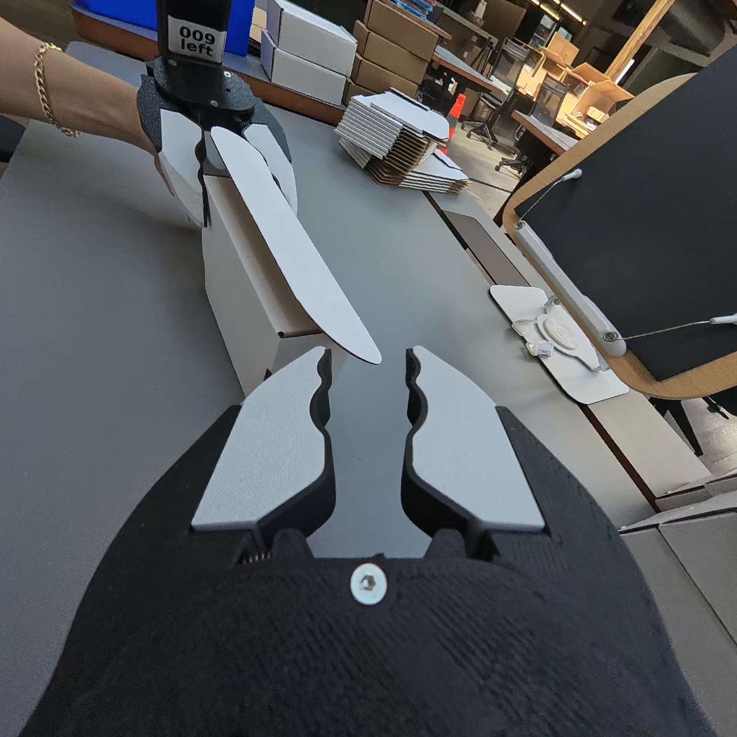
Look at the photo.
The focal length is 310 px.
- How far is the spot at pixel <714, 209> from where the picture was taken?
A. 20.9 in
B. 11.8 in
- B
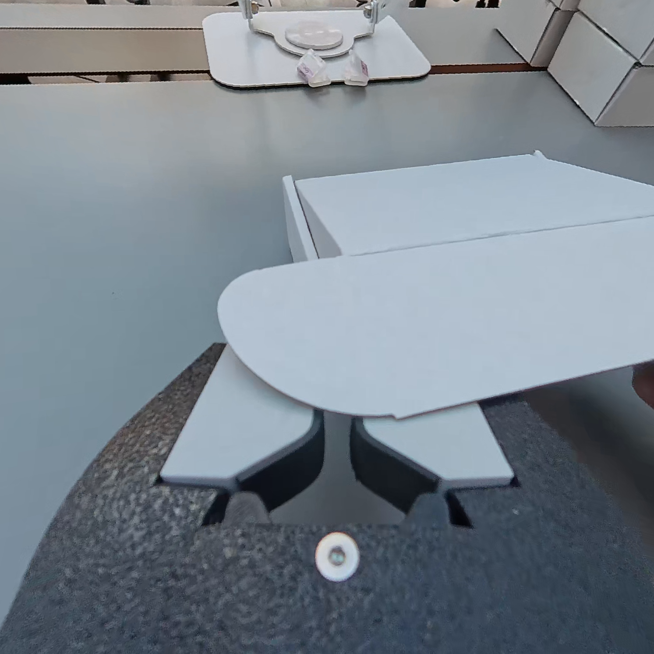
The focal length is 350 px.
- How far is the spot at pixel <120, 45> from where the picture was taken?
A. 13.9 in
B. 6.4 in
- A
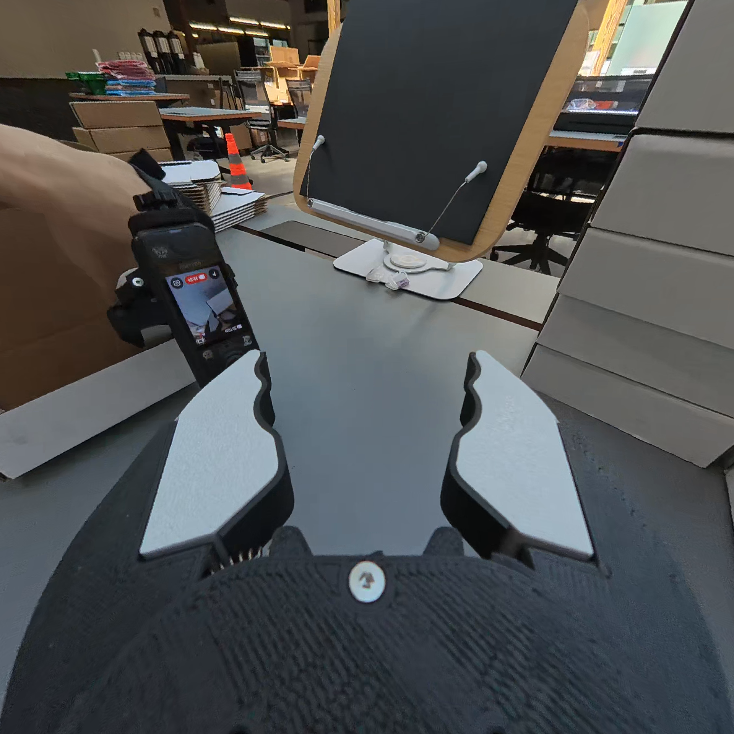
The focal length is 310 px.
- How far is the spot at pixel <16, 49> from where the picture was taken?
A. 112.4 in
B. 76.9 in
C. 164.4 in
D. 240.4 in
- C
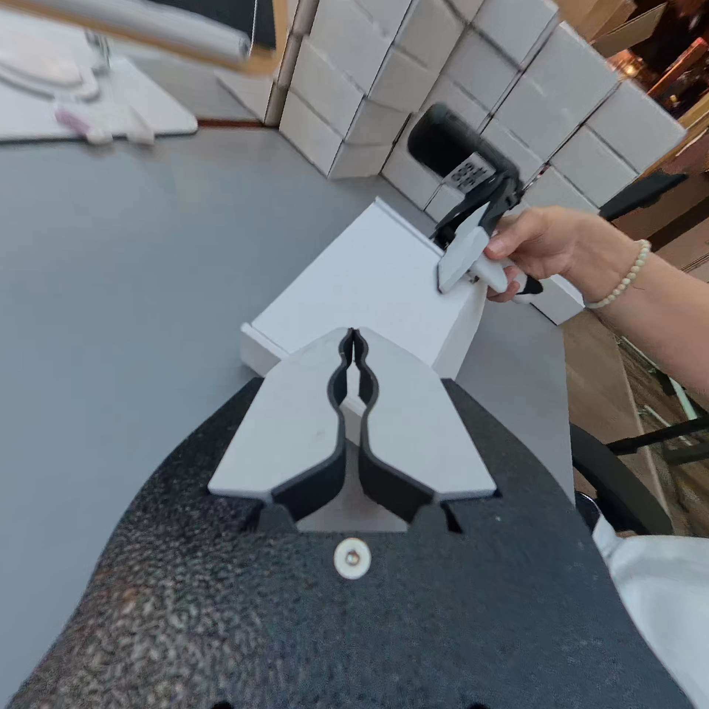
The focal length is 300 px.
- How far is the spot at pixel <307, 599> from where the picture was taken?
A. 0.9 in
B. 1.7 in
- B
